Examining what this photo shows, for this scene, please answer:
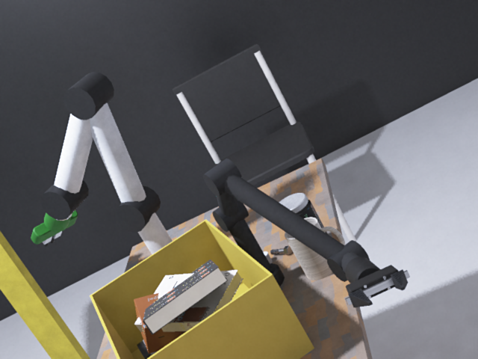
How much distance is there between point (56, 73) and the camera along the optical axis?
388.4 centimetres

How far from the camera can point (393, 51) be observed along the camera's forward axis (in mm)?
3951

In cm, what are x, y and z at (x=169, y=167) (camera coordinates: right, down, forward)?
(-37.5, -6.3, 409.6)

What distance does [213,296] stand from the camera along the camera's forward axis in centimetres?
142.0

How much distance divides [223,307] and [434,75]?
119.02 inches

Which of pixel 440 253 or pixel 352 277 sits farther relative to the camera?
pixel 440 253

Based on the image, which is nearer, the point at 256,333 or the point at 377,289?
the point at 377,289

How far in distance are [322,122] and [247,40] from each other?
0.599m

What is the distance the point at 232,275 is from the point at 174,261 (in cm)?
25.4

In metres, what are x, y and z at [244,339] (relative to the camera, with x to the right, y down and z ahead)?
(0.010, 0.278, 1.310)

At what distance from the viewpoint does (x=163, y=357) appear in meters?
1.265

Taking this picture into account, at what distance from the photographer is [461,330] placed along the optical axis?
2.337 meters

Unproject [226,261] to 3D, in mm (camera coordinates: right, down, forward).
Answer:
(-28, 185, 1704)

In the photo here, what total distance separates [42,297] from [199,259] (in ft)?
4.503

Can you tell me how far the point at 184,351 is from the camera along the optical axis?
127.6 cm

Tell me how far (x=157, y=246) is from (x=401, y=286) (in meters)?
0.889

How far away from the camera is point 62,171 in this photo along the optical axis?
1827 mm

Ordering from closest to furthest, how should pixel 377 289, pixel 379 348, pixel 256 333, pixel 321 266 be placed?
pixel 377 289
pixel 256 333
pixel 321 266
pixel 379 348

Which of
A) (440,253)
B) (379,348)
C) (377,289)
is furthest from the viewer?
(440,253)

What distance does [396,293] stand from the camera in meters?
2.678

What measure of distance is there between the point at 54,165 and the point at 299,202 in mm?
2687

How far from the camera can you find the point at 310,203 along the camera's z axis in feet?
5.343
